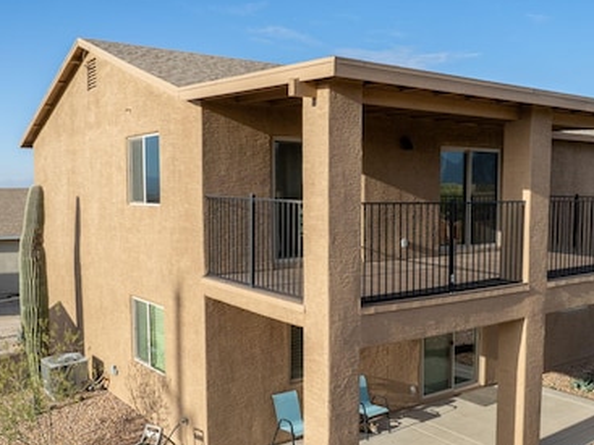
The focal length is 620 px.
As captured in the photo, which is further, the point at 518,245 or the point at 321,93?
the point at 518,245

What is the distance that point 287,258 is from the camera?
10.3 m

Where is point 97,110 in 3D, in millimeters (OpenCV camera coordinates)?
(-4020, -2246, 12832)

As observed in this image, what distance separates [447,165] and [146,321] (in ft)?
21.7

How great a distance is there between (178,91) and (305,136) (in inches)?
122

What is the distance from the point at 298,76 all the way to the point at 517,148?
395cm

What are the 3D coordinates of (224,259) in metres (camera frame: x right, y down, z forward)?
(-1.14, 0.59, 9.72)

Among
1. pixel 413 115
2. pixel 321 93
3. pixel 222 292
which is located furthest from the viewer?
pixel 413 115

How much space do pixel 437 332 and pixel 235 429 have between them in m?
3.75

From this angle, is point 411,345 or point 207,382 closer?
point 207,382

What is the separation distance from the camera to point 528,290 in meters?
9.06

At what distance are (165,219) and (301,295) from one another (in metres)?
3.46

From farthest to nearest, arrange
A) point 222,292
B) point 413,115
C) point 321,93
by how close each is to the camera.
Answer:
1. point 413,115
2. point 222,292
3. point 321,93

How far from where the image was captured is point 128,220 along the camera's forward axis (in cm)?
1182

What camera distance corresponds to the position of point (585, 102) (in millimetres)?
9306

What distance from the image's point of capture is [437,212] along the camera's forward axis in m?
11.7

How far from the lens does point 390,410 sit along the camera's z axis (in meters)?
11.6

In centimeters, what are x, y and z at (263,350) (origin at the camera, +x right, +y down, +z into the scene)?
(-55, 208, 996)

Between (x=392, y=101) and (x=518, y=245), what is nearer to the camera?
(x=392, y=101)

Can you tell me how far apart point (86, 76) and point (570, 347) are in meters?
12.7

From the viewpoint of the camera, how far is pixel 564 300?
31.9 ft

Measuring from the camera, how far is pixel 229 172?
9633 mm

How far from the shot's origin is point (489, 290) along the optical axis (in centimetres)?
857
